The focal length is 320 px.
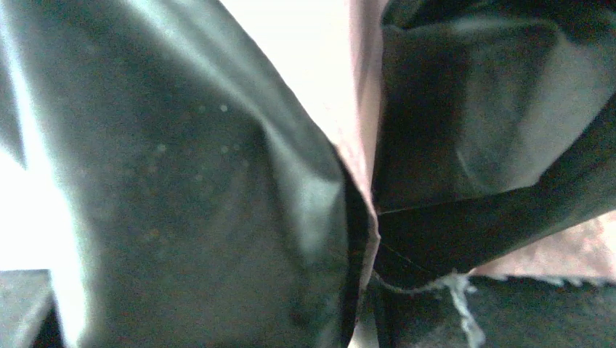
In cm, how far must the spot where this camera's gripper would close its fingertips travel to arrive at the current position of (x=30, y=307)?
12.0

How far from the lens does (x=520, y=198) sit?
3.62 inches

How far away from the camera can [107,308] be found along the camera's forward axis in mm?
39

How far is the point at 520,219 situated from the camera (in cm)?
9.2

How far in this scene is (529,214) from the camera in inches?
3.59

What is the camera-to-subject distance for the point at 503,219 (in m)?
0.094

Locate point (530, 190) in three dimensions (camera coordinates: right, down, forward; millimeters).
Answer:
(63, 4, 91)

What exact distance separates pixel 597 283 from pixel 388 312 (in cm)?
2.7

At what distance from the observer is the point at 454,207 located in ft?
0.329

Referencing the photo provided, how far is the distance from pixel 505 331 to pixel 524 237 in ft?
0.251

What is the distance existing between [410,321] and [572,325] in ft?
0.071

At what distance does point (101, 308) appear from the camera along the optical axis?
38mm

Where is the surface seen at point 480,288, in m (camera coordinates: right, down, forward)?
(0.018, 0.012, 0.033)

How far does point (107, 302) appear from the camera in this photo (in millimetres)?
39

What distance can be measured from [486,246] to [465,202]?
0.015 m

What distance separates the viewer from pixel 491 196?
0.311 feet

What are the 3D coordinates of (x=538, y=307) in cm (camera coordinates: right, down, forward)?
(2.3, 1.3, 3.2)
